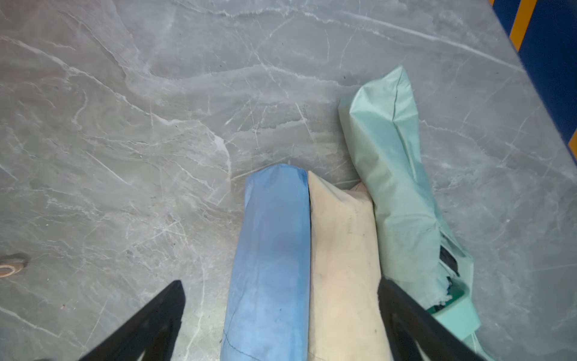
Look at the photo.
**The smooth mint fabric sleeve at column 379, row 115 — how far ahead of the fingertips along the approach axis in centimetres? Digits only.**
13

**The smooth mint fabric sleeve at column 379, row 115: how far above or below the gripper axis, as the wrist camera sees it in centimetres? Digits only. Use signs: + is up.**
5

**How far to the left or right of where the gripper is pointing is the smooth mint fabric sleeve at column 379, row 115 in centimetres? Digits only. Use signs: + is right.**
9

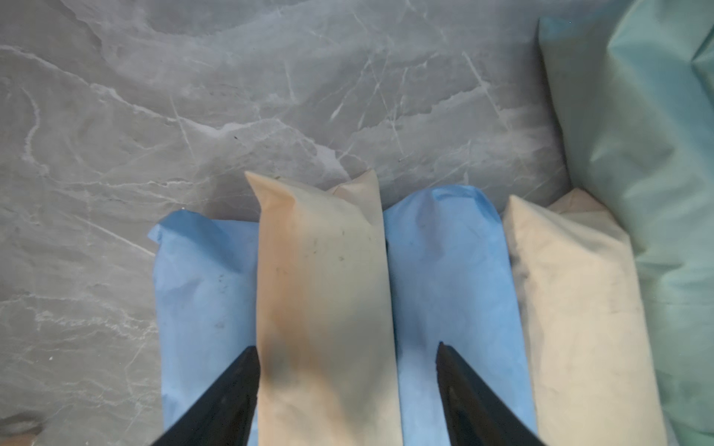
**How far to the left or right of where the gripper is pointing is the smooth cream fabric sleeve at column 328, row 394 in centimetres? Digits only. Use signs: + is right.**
-1

